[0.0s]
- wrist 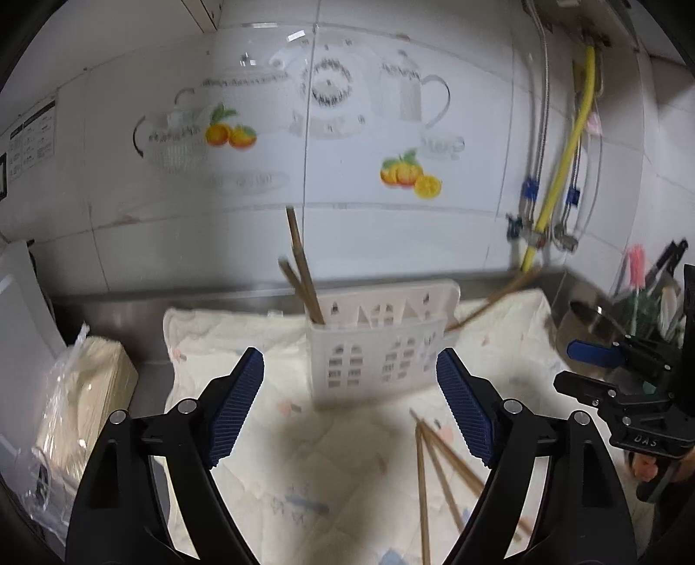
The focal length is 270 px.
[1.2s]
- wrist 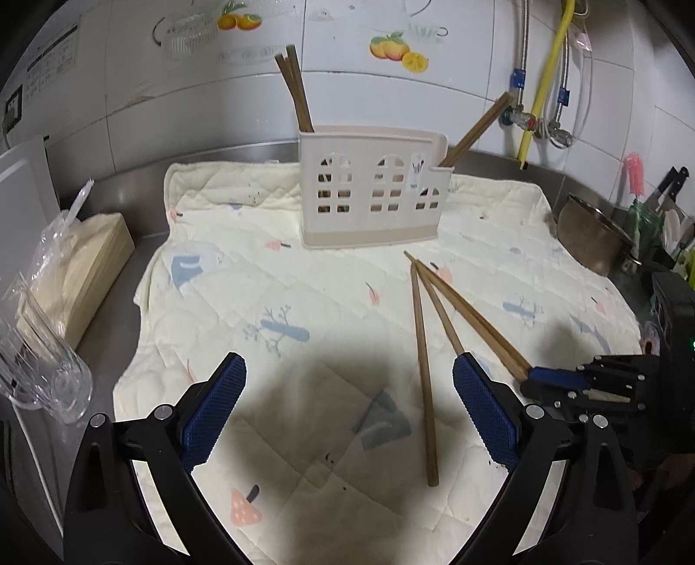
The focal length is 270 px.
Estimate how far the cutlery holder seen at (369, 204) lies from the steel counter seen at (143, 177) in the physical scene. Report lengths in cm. 34.5
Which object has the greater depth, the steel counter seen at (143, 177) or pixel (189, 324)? steel counter seen at (143, 177)
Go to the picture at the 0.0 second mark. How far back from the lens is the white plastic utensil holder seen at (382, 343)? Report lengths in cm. 27.0
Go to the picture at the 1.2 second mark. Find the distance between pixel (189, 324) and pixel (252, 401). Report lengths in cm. 10.4
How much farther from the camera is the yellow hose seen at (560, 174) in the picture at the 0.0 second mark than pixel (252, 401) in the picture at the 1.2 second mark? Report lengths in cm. 17.9
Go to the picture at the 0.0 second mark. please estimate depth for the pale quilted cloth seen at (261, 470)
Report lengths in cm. 22.6
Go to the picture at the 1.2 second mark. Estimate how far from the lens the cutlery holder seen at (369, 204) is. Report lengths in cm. 30.3
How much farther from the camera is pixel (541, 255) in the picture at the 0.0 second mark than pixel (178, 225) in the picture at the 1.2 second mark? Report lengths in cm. 17.1
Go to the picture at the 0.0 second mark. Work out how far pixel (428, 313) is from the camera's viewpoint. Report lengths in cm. 35.2
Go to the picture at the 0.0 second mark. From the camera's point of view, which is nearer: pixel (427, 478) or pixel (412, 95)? pixel (427, 478)
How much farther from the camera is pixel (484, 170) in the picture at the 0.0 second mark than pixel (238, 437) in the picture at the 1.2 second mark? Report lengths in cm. 21.6
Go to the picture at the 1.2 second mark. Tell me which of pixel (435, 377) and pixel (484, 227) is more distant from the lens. pixel (484, 227)
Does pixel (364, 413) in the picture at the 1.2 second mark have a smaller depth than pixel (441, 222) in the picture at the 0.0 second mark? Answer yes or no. Yes
